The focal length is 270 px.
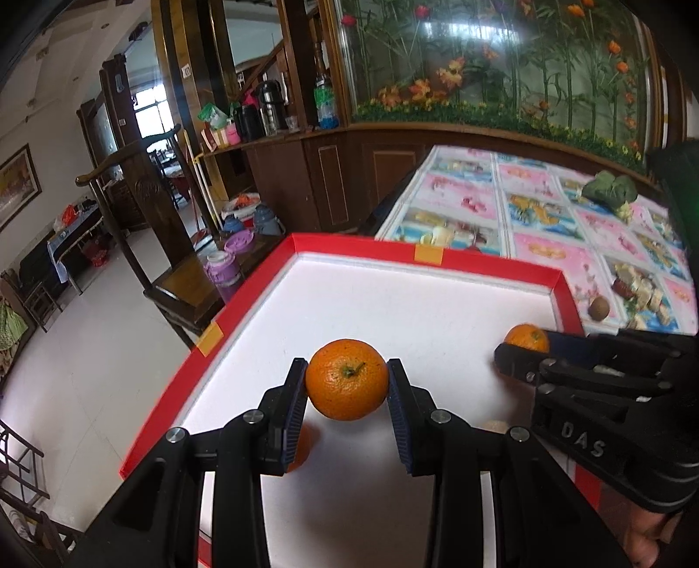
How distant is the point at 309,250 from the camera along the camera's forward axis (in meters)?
0.27

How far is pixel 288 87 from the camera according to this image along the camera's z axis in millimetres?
1231

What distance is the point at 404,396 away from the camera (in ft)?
0.30

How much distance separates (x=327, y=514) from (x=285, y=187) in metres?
1.62

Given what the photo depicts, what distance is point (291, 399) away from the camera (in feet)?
0.30

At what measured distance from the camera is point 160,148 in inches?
110.92

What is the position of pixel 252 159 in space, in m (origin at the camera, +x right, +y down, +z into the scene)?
(-0.576, -0.833, 1.424)

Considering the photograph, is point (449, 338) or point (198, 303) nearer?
point (449, 338)

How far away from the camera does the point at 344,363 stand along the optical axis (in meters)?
0.10

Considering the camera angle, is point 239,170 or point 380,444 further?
point 239,170

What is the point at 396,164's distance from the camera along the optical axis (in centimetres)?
129.8

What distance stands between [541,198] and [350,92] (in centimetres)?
125.6

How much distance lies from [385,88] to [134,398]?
2.07m

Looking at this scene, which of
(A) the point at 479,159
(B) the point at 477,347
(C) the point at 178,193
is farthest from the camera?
(C) the point at 178,193

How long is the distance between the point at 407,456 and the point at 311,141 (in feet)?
4.89

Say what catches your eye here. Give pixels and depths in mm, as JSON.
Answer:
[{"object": "red tray", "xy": [563, 290], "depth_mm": 170}, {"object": "orange", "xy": [347, 378], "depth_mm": 101}]

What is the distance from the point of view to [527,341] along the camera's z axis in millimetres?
135

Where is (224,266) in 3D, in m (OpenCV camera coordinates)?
(-0.226, -0.054, 0.460)
